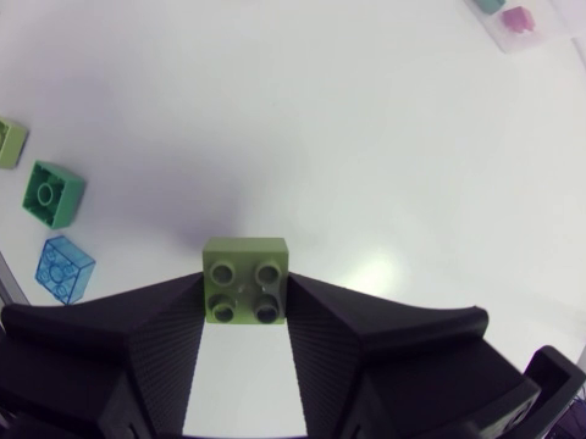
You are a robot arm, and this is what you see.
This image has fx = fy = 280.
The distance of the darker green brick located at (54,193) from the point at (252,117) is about 4.9 in.
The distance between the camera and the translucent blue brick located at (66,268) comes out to 4.7 in.
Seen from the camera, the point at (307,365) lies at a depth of 3.0 in.
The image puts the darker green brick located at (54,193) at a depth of 4.5 in.
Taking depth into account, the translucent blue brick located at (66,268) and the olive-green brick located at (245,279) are 4.6 in apart.
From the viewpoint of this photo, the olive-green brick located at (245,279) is 3.7 in away.
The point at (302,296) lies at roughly 3.2 in from the camera.
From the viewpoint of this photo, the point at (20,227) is 5.0 in away.
